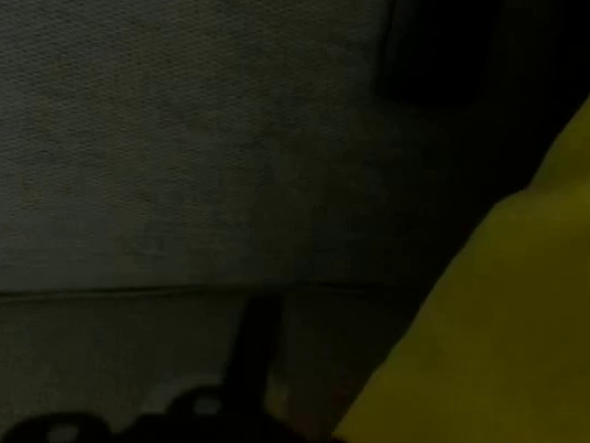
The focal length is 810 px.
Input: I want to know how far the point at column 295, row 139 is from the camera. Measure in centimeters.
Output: That's 42.6 cm.
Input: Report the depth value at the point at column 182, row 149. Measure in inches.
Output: The point at column 182, row 149 sits about 16.7 in away.
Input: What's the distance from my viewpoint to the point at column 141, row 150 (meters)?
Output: Looks like 0.424 m.
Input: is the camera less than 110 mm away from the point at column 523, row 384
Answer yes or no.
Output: no
